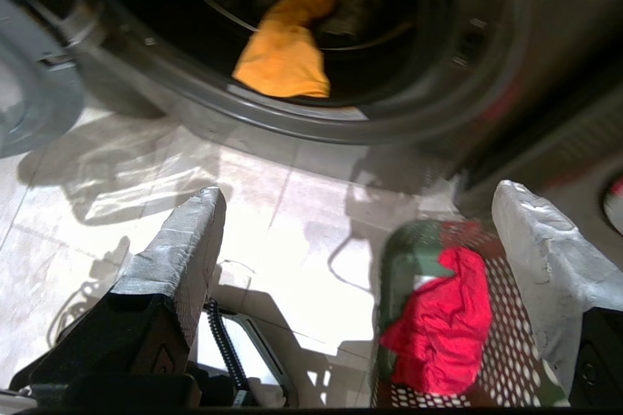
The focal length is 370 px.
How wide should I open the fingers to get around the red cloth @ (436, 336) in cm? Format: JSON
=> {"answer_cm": 17.7}
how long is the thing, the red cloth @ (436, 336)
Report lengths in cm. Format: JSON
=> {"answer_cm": 31.7}
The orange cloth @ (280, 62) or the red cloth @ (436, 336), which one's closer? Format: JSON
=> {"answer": "orange cloth"}
